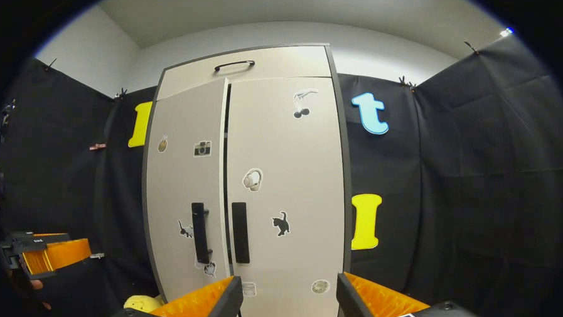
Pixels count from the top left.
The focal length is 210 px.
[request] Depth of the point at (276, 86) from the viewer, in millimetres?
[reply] Somewhere near 462 millimetres.
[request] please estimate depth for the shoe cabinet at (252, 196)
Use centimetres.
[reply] I'd say 40.0 centimetres.
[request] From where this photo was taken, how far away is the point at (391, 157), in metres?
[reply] About 0.967 metres from the camera.
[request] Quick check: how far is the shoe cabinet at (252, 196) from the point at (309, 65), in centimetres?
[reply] Just about 40.6 centimetres.
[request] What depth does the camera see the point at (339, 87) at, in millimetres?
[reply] Depth: 470 millimetres.
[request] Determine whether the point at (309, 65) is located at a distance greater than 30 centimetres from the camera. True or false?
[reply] True
